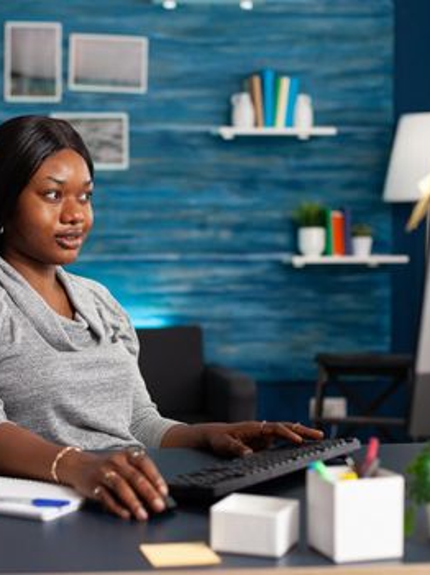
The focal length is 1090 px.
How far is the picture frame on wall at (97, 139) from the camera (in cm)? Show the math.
Edge pixels: (51, 116), (128, 116)
Physical size ≈ 34.9 cm
Size in the image = 128 - 51 = 77 px
Depth = focal length * physical size / size in the image = 1090 * 34.9 / 77 = 494.0 cm
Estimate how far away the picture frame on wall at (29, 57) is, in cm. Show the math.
Edge pixels: (32, 21), (32, 102)
Physical size ≈ 36.2 cm
Size in the image = 102 - 21 = 81 px
Depth = focal length * physical size / size in the image = 1090 * 36.2 / 81 = 487.1 cm
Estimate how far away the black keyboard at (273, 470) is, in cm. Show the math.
Edge pixels: (172, 495), (358, 440)
Physical size ≈ 25.4 cm
Size in the image = sqrt((358 - 172)^2 + (495 - 440)^2) = 194 px
Depth = focal length * physical size / size in the image = 1090 * 25.4 / 194 = 142.7 cm
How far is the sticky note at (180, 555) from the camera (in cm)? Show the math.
Edge pixels: (143, 556), (217, 553)
Physical size ≈ 7.5 cm
Size in the image = sqrt((217 - 143)^2 + (556 - 553)^2) = 74 px
Depth = focal length * physical size / size in the image = 1090 * 7.5 / 74 = 110.5 cm
